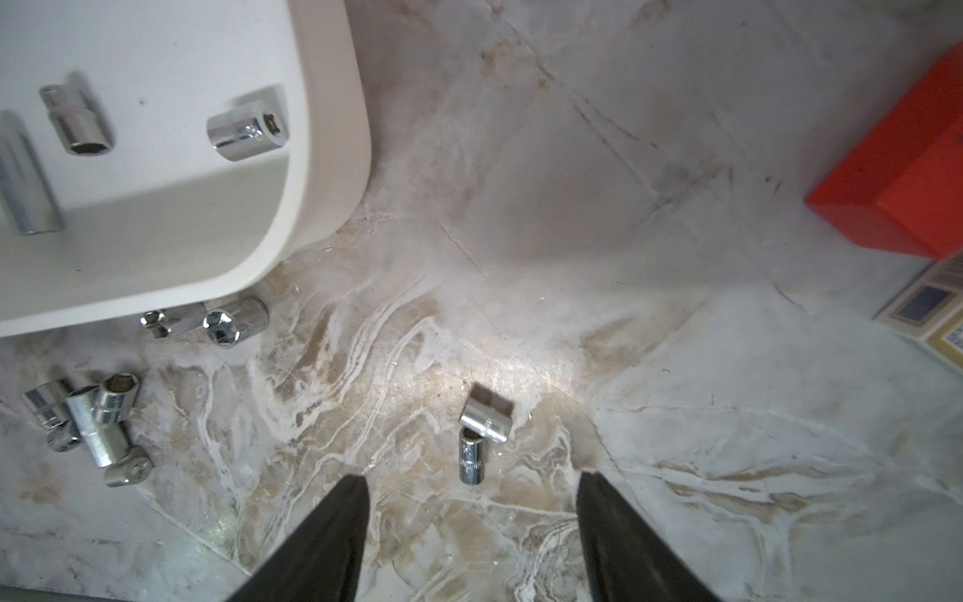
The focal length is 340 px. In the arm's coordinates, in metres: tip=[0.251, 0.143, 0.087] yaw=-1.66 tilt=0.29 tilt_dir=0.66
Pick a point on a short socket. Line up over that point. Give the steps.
Short socket: at (473, 444)
Going straight down, the gripper lands at: (506, 368)
Error right in the picture ≈ -0.014 m
Error up in the picture ≈ -0.033 m
Picture right, in the arm's axes = (cos(yaw), sin(yaw)) = (cos(-1.66), sin(-1.66)) = (-0.089, -0.996)
Picture up, in the arm's axes = (-sin(yaw), cos(yaw)) = (0.996, -0.089)
Move = error right · picture right + error up · picture up = -0.014 · (-0.089, -0.996) + (-0.033) · (0.996, -0.089) = (-0.032, 0.017) m
New position = tip + move = (0.251, 0.143) + (-0.032, 0.017) = (0.219, 0.160) m
Length of the move = √((-0.032)² + 0.017²) = 0.036 m
Lined up before the move (within 0.02 m)? 0.036 ≥ 0.02, so no
